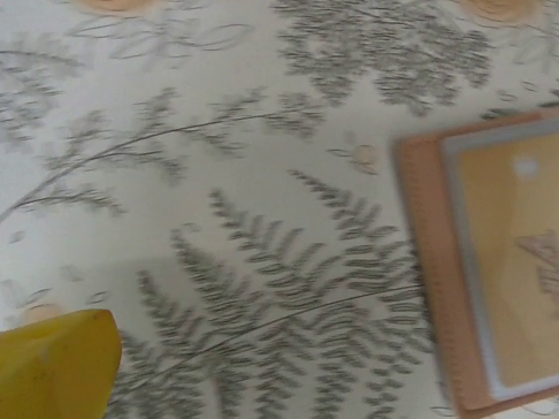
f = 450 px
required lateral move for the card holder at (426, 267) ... Right
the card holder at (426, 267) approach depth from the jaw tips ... 61 millimeters
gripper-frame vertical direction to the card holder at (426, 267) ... Down
